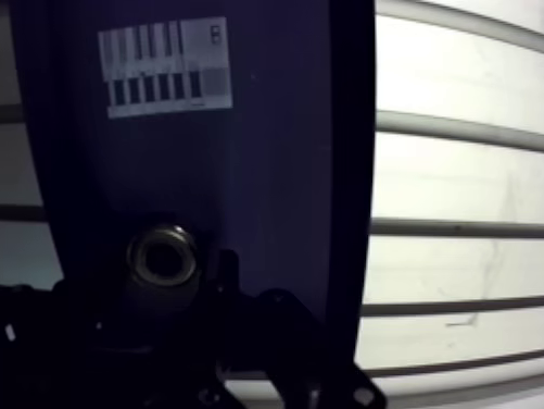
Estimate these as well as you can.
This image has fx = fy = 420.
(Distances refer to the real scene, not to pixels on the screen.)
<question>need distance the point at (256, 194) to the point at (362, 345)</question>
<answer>113 millimetres</answer>
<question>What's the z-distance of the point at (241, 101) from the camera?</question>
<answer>158 millimetres</answer>
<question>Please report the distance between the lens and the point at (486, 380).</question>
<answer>252 millimetres</answer>
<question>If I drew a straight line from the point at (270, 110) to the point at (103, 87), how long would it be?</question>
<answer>67 millimetres</answer>
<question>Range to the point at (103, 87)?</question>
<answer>150 millimetres</answer>
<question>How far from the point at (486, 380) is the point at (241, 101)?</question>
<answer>253 millimetres</answer>
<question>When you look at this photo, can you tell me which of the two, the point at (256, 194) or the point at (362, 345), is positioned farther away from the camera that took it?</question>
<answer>the point at (362, 345)</answer>
